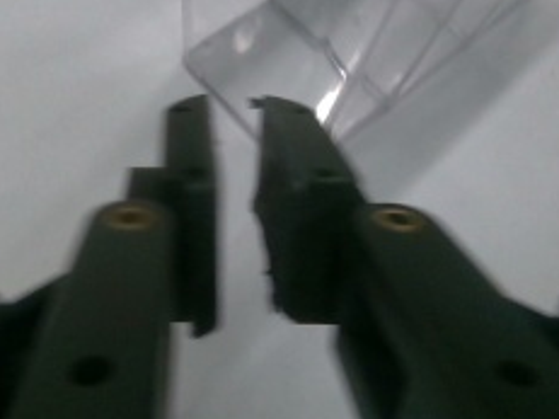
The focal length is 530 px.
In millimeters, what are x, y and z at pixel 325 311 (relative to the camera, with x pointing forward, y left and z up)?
(94, -8, -18)

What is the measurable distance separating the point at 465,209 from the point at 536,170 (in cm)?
2.9

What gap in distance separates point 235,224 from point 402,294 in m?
0.090

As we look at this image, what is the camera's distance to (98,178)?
15.3cm

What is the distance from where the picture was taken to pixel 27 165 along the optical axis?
0.150 m

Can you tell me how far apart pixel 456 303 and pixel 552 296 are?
0.362ft

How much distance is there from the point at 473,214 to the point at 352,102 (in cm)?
5.1

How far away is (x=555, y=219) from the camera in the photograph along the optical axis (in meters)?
0.173

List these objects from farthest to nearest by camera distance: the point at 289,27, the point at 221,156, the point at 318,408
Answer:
the point at 289,27
the point at 221,156
the point at 318,408

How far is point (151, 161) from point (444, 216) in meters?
0.090

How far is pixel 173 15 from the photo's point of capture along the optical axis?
0.180m

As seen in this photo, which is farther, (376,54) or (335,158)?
(376,54)

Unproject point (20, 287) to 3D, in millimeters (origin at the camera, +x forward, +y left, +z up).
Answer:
(137, 71, -22)

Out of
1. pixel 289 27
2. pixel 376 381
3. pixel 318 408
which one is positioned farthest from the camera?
pixel 289 27

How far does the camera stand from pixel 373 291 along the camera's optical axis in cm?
7.6

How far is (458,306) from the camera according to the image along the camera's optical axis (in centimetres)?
6.8

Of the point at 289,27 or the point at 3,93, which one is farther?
the point at 289,27

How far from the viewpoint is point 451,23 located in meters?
0.195

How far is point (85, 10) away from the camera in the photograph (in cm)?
17.5

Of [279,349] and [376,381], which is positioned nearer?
[376,381]

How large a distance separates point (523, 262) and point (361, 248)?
10.4 cm

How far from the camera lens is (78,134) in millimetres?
157

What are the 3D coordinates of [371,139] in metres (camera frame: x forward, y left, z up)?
(0.173, -0.028, 0.022)
